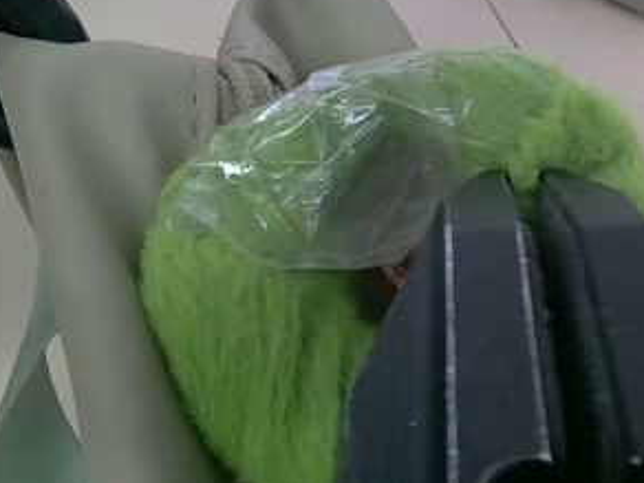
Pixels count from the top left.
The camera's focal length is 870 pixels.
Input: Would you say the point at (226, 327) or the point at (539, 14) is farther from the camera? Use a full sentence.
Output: Checking the point at (226, 327) against the point at (539, 14), the farther from the camera turns out to be the point at (539, 14).
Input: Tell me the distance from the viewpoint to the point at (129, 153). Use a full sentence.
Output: Measured from the camera, the point at (129, 153) is 5.0 inches away.
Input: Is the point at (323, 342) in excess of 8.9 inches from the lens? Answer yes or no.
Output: no
